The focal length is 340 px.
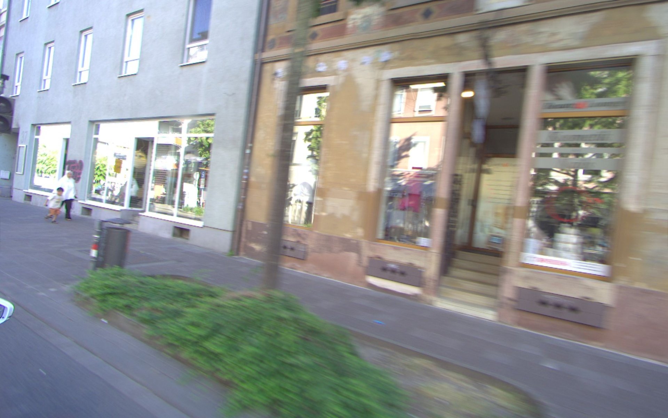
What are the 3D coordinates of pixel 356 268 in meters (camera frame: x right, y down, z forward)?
(0.39, 0.91, 6.51)

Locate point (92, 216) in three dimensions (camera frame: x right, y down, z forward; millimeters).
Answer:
(-8400, -67, 11838)

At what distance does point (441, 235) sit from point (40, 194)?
16.0m

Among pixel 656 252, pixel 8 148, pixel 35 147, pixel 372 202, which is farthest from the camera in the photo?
pixel 8 148

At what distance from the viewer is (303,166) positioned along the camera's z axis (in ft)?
25.3

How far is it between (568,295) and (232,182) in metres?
6.89

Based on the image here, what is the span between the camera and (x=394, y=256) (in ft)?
20.0

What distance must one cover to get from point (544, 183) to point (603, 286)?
626 centimetres

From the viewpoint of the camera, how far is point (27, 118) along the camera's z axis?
15.0 meters

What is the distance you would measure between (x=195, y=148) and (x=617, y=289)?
446 inches

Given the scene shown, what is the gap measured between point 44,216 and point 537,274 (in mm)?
14186

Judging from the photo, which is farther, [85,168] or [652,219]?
[85,168]

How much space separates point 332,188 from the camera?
6909 mm

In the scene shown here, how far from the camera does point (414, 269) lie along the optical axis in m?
5.87

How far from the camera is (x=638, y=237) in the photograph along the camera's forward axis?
4.44 m

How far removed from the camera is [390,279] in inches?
239

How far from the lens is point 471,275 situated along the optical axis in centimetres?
637

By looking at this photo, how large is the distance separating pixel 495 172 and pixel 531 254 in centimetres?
352

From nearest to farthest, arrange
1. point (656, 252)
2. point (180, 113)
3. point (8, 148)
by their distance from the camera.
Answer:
point (656, 252)
point (180, 113)
point (8, 148)

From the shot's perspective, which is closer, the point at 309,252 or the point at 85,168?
the point at 309,252

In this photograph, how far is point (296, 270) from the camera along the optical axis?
7207 millimetres

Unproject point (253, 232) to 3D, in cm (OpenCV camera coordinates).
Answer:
(-189, 32, 793)

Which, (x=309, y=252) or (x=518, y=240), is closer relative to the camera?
(x=518, y=240)
